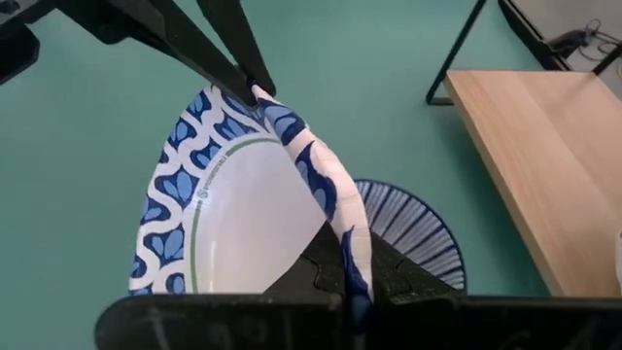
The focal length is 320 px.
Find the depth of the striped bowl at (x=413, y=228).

The camera is 9.2 inches from the striped bowl at (x=413, y=228).

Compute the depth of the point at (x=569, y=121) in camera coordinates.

I'd estimate 13.0 inches.

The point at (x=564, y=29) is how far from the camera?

About 19.0 inches from the camera.

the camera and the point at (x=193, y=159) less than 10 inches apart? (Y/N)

Y

